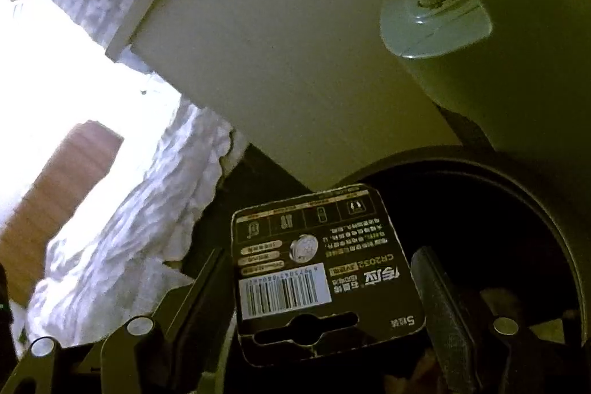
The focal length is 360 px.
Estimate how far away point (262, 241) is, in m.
0.12
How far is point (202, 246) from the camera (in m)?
0.71
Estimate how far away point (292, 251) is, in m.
0.12
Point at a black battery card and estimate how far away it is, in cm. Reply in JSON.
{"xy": [316, 275], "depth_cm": 11.1}
